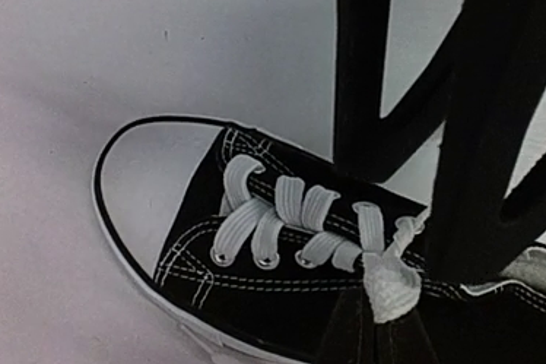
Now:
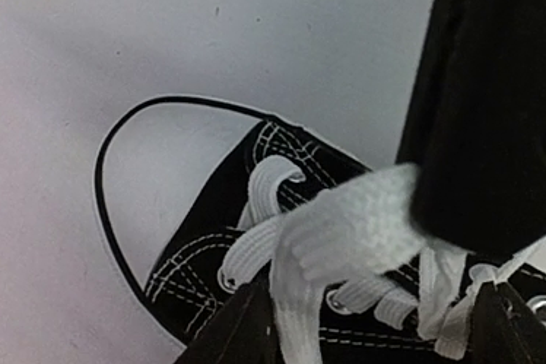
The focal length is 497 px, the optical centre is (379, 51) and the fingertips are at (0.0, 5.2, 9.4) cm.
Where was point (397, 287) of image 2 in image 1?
[345, 240]
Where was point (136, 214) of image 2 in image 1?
[136, 217]
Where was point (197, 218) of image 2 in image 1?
[188, 212]
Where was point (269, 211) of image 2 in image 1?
[242, 198]
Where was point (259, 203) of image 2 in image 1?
[233, 194]
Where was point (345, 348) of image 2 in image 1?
[316, 295]
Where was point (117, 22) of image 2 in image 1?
[80, 56]
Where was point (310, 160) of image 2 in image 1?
[266, 154]
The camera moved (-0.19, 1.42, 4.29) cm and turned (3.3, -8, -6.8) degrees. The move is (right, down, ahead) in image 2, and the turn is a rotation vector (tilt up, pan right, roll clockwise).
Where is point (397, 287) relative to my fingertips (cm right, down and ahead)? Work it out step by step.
Match in image 1: (345, 240)
Lens distortion: too large to triangulate
Estimated depth ≈ 10.9 cm
Right of the camera ≈ 0.4 cm
Down from the camera ≈ 5.6 cm
From the fingertips = (right, down, depth) - fingertips = (0.4, 5.6, 10.9) - (0.0, 5.2, 9.4) = (0.4, 0.4, 1.5) cm
Would the fingertips close on that exact spot? maybe
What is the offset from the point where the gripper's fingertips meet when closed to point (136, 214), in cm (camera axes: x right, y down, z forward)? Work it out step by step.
Match in image 1: (136, 217)
Lens distortion: too large to triangulate
Estimated depth ≈ 14.1 cm
Right of the camera ≈ -7.8 cm
Down from the camera ≈ 5.2 cm
From the fingertips = (right, down, depth) - fingertips = (-7.8, 5.2, 14.1) - (0.0, 5.2, 9.4) = (-7.8, 0.0, 4.7) cm
Would the fingertips close on that exact spot? no
